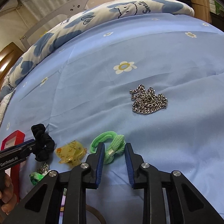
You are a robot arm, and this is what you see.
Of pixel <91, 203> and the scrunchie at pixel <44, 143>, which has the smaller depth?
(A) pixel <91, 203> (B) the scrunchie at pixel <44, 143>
(A)
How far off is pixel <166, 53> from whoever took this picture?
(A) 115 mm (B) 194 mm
(B)
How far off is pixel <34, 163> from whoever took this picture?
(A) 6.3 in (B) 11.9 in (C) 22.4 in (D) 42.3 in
(A)
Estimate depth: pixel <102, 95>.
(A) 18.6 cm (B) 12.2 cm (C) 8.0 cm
(A)
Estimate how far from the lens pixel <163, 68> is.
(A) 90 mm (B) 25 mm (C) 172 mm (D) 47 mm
(C)
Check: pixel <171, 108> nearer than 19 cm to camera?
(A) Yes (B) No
(A)
